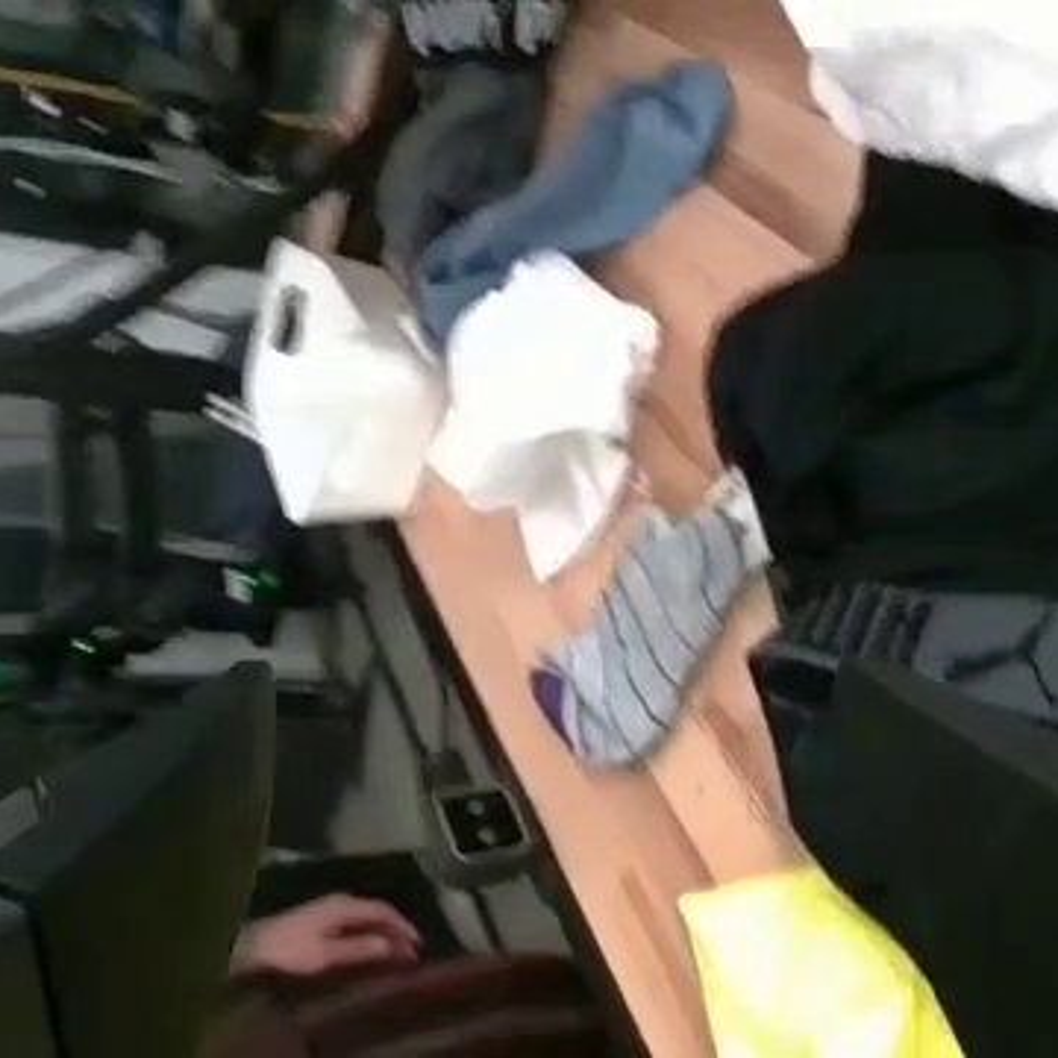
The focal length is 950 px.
Q1. The black garment at (1030, 407) and the sock at (612, 677): which is further from the camera?
A1. The sock

Q2. Estimate the physical length of the white cloth at (553, 348) from the picture.
A2. 0.130 meters

